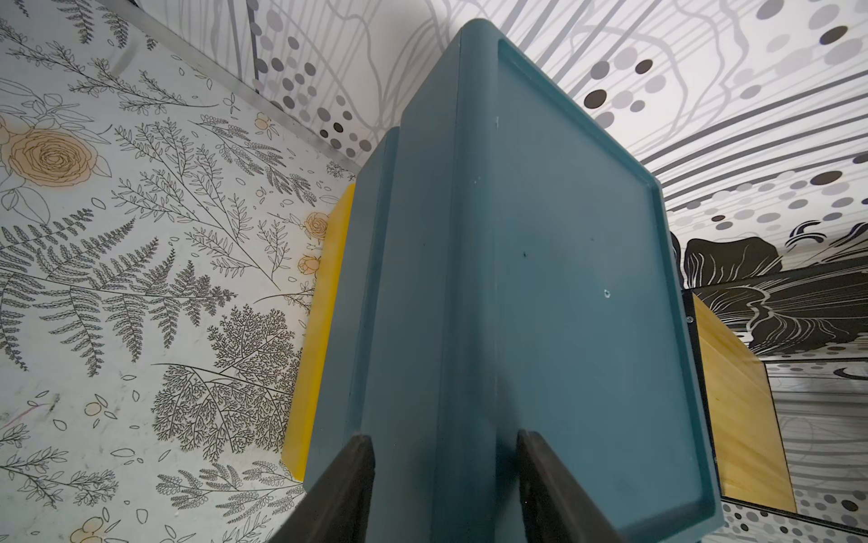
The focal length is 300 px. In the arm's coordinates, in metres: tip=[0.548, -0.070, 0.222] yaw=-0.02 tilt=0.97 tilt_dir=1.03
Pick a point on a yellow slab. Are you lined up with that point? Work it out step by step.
Yellow slab: at (296, 432)
Going straight down, the gripper lands at: (439, 444)
Offset right in the image ≈ -0.005 m
Offset up in the image ≈ -0.013 m, ignoring height (the point only appears above the landing spot because of the viewpoint)
Image right, in the arm's axes = (cos(yaw), sin(yaw)) = (cos(-0.02), sin(-0.02)) = (1.000, -0.020)
Image up, in the arm's axes = (-sin(yaw), cos(yaw)) = (0.020, 1.000)
Move = offset right · image right + offset up · image up = -0.005 · (1.000, -0.020) + (-0.013) · (0.020, 1.000) = (-0.005, -0.013) m
Goal = tip + move = (0.548, -0.070) + (-0.005, -0.013) = (0.543, -0.083) m
Length of the move = √((-0.005)² + (-0.013)²) = 0.014 m
Lined up (within 0.02 m)? 0.014 < 0.02, so yes
